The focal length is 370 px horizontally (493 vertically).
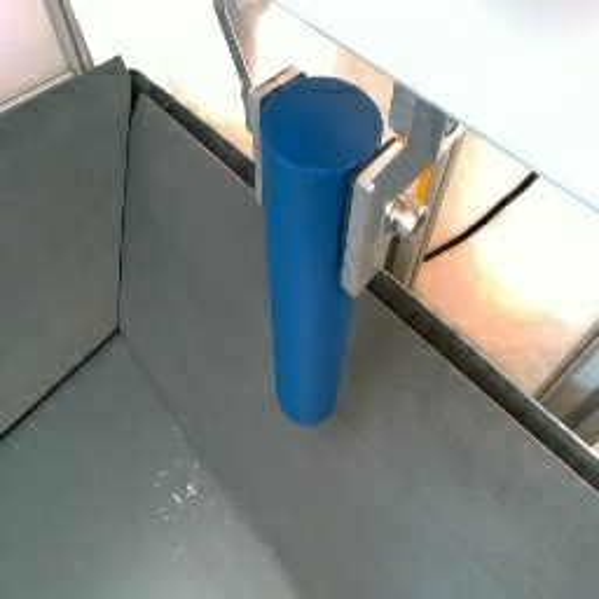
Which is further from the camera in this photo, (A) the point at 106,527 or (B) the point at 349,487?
(A) the point at 106,527

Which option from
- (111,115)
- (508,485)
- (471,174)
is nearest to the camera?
(508,485)

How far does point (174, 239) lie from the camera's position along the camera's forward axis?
405 mm

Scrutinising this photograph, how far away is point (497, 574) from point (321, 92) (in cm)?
26.7

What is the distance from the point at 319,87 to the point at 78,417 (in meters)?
0.403

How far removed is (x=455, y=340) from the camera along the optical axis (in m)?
0.281

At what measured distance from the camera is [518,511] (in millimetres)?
246

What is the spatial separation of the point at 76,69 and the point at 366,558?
35.18 inches

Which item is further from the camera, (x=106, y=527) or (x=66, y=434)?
(x=66, y=434)

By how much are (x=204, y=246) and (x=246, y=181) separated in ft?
0.222

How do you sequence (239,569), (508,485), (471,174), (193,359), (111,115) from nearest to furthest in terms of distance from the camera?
1. (508,485)
2. (471,174)
3. (239,569)
4. (193,359)
5. (111,115)

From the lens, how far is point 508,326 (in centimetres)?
34.4

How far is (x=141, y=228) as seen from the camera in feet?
1.429

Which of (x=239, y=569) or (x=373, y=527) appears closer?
(x=373, y=527)

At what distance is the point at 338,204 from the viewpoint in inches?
4.68

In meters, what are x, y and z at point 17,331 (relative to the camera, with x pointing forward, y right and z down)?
(0.394, -0.299, 0.024)

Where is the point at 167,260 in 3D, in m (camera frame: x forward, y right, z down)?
(0.411, -0.141, -0.035)

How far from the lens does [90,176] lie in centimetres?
42.8

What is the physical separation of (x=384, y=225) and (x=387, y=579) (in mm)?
254

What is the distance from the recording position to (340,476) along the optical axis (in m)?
0.307

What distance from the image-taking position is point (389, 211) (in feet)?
0.371

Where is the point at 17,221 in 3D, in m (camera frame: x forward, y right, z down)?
(0.391, -0.296, -0.066)

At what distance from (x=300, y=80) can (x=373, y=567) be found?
280 millimetres
